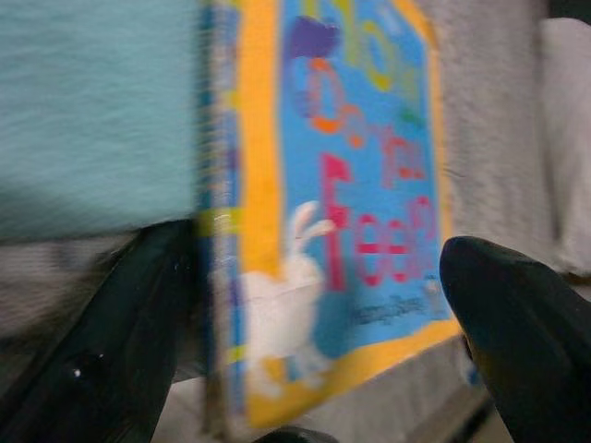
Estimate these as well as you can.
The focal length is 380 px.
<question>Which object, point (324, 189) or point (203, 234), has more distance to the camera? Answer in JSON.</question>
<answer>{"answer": "point (324, 189)"}</answer>
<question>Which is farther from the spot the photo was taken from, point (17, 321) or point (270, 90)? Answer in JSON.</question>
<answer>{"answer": "point (270, 90)"}</answer>
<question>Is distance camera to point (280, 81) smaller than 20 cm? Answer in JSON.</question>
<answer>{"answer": true}</answer>
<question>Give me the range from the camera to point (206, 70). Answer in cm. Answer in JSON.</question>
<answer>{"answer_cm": 8.8}</answer>
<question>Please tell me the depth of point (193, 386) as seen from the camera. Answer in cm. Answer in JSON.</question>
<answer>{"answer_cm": 9.8}</answer>
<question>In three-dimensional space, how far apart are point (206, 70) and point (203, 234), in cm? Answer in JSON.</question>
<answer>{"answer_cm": 3.8}</answer>
